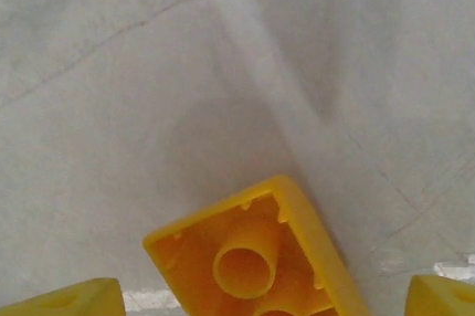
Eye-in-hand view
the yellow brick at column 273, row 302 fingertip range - 0.6 cm.
